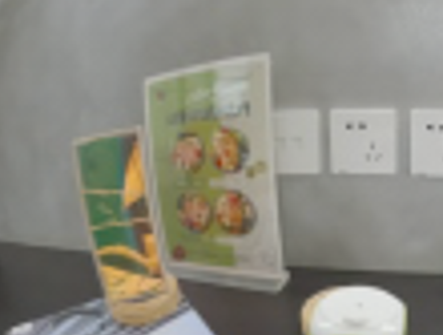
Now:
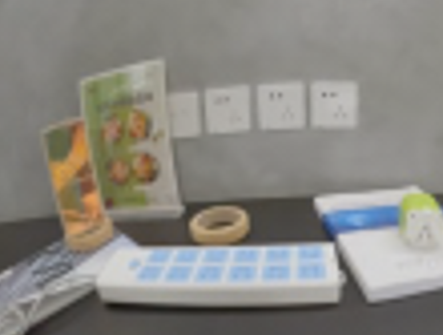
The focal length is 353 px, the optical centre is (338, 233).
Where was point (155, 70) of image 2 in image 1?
[255, 71]
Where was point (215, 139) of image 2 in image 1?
[341, 181]
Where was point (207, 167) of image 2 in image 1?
[326, 221]
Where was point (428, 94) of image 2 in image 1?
out of view
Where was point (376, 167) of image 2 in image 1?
out of view
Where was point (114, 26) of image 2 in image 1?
[198, 10]
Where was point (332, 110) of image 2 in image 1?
out of view
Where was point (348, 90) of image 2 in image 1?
out of view
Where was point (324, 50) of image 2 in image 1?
out of view
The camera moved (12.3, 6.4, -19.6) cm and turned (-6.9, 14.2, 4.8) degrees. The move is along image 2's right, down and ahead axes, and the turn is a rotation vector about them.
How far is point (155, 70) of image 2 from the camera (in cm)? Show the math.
Match in image 1: (255, 71)
Lens distortion: too large to triangulate
Estimated depth ≈ 52.1 cm
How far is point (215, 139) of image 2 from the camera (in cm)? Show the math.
Match in image 1: (341, 181)
Lens distortion: too large to triangulate
Estimated depth ≈ 64.9 cm
